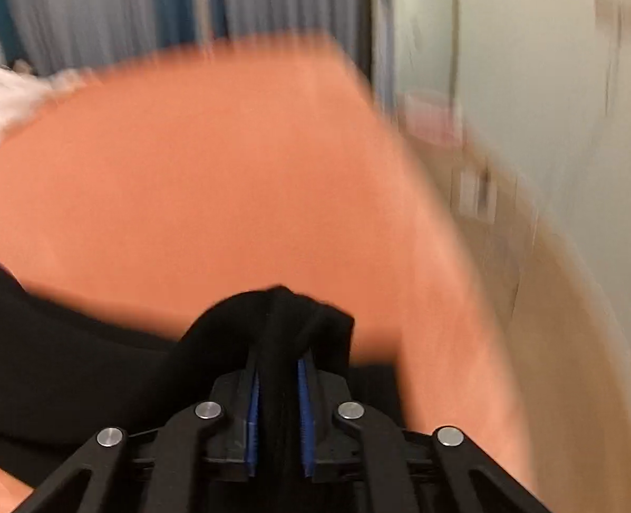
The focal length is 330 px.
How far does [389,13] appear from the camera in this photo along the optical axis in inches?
60.07

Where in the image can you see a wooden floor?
[573,343]

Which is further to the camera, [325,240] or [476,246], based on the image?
[476,246]

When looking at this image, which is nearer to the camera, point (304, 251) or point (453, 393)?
point (453, 393)

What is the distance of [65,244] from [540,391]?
97.8 cm

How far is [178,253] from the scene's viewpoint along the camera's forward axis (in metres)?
0.254

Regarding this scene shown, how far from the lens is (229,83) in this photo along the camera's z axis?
0.721m

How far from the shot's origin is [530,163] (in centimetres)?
102.1

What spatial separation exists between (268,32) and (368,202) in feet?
5.452

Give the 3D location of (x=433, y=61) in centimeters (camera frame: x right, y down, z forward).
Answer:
(81.0, -127.6, 177.5)

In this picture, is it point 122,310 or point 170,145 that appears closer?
point 122,310

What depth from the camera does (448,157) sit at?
144.7 cm

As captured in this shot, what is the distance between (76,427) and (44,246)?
0.232 m

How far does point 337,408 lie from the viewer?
0.256 ft

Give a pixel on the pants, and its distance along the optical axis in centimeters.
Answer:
(19, 343), 15.9 centimeters

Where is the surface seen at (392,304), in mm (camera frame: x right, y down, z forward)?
(53, 33, 219)

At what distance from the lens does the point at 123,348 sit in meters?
0.177

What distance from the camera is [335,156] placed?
0.386m

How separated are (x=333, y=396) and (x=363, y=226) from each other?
212mm
